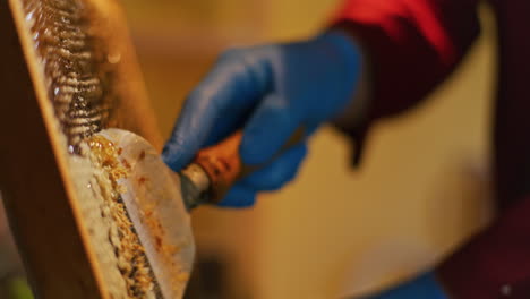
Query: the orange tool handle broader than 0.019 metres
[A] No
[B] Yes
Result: B
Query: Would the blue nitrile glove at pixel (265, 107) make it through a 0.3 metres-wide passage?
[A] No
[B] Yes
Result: B
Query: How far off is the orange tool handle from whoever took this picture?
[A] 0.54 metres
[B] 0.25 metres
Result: A
